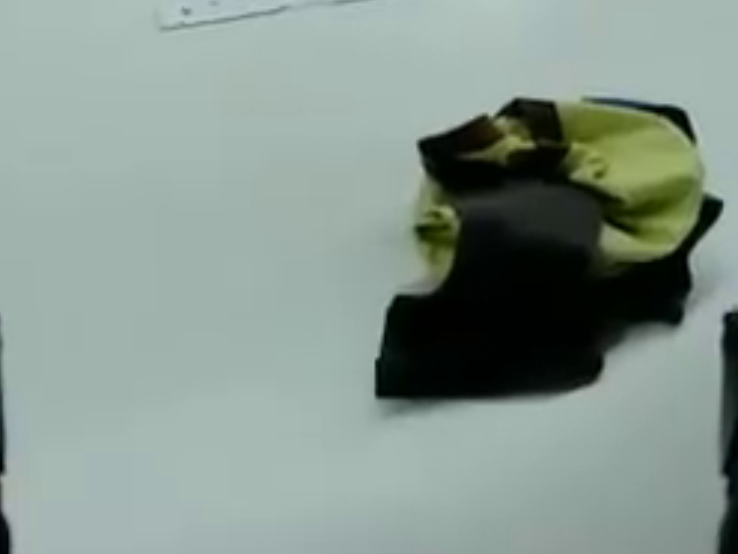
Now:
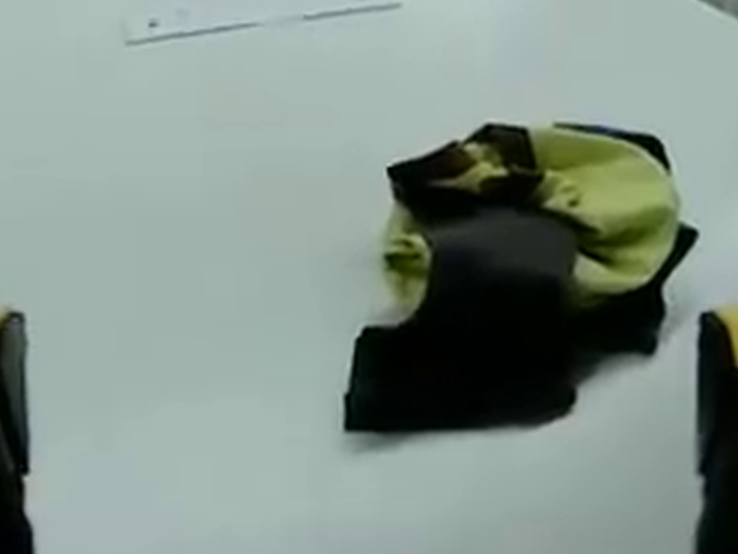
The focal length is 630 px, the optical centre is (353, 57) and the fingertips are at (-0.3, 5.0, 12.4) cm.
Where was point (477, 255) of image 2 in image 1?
[504, 225]
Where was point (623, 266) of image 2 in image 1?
[648, 235]
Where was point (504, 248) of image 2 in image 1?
[531, 218]
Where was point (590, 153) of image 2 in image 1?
[616, 125]
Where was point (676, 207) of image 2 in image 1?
[701, 177]
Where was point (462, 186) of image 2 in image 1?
[490, 158]
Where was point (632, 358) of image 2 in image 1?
[658, 328]
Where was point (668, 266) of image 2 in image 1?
[693, 236]
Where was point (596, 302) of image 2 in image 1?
[621, 269]
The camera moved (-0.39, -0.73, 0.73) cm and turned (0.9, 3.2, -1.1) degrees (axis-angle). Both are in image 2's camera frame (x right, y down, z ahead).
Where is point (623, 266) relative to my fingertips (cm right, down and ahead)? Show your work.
In image 1: (648, 235)
Lens distortion: too large to triangulate
Depth ≈ 28.7 cm
Right of the camera ≈ 13.7 cm
Down from the camera ≈ 10.6 cm
Offset = (right, down, depth) − fingertips = (13.7, 10.6, 28.7) − (-0.3, 5.0, 12.4) = (14.0, 5.6, 16.3) cm
Would the fingertips close on that exact spot? no
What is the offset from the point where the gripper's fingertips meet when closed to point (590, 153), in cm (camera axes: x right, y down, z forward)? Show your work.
In image 1: (616, 125)
Lens distortion: too large to triangulate
Depth ≈ 33.5 cm
Right of the camera ≈ 13.4 cm
Down from the camera ≈ 5.4 cm
Offset = (right, down, depth) − fingertips = (13.4, 5.4, 33.5) − (-0.3, 5.0, 12.4) = (13.7, 0.4, 21.1) cm
Would the fingertips close on that exact spot? no
